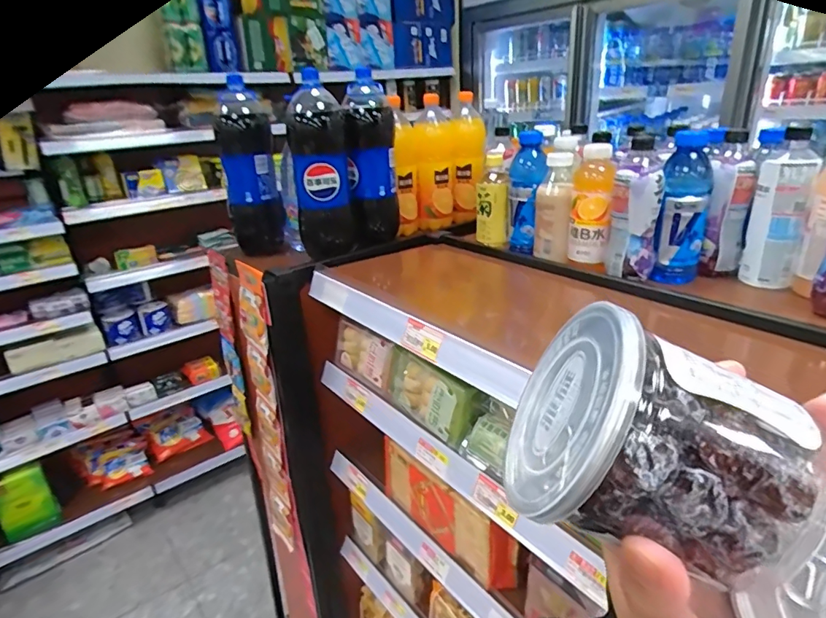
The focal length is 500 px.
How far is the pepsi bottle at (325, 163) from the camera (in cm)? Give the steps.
Edges: (308, 66), (330, 258)
True size ≈ 34.5 cm
Size in the image = √((330 − 308)² + (258 − 66)²) = 193 px
Depth = focal length × true size / size in the image = 500 × 34.5 / 193 = 89.4 cm
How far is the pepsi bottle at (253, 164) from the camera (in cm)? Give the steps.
Edges: (232, 73), (264, 256)
True size ≈ 37.5 cm
Size in the image = √((264 − 232)² + (256 − 73)²) = 186 px
Depth = focal length × true size / size in the image = 500 × 37.5 / 186 = 100.8 cm
